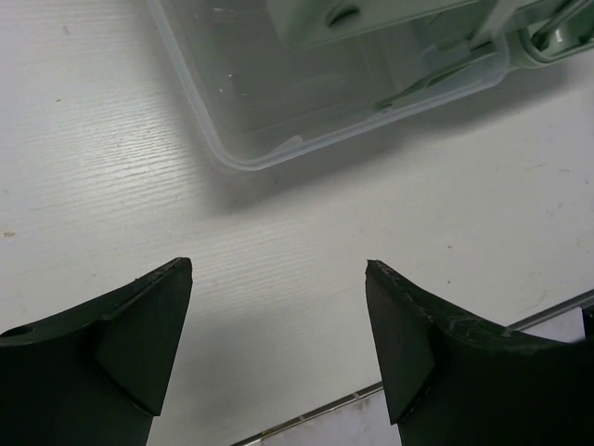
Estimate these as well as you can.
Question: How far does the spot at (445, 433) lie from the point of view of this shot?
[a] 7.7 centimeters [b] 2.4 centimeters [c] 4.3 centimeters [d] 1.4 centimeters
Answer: a

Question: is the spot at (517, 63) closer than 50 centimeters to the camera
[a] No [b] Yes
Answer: b

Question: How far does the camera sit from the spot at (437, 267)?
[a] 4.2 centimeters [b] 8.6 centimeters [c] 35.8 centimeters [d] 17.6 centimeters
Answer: c

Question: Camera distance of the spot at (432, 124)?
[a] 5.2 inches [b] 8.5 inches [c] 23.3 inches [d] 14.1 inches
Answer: d

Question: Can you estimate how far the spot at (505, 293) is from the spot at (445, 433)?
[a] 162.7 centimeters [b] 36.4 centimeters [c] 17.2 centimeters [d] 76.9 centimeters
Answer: b

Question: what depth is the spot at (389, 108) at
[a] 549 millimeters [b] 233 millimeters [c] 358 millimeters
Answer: b

